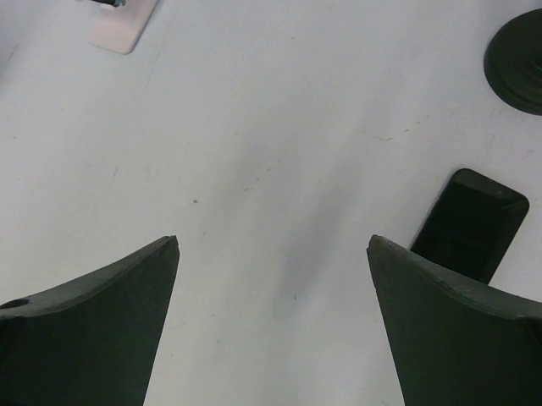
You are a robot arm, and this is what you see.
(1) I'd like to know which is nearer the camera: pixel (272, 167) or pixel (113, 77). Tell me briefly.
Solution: The closer one is pixel (272, 167).
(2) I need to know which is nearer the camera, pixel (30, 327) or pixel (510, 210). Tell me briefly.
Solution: pixel (30, 327)
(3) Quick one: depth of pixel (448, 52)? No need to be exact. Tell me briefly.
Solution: It's about 14 in away.
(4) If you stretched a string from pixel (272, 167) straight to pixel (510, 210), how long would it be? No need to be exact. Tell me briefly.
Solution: 9 in or so.
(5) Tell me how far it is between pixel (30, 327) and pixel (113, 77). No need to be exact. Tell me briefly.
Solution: Estimated: 16 in.
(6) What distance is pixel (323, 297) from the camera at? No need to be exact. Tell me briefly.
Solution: I'd estimate 12 in.
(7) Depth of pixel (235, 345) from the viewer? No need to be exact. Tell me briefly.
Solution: I'd say 12 in.
